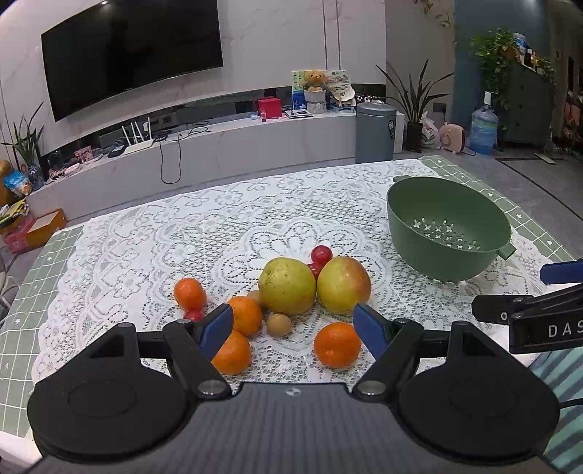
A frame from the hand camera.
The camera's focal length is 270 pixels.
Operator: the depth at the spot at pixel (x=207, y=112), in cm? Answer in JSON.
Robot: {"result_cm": 163.3}
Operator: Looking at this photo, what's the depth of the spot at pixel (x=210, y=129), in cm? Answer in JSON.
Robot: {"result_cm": 153.4}
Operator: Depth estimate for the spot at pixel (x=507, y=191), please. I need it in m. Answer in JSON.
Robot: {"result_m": 1.392}
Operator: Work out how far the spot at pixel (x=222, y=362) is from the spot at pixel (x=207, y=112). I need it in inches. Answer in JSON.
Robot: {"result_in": 70.5}
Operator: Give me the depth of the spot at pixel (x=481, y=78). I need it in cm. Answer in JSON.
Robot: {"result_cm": 177.4}
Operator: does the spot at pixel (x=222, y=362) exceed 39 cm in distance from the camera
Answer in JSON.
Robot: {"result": false}
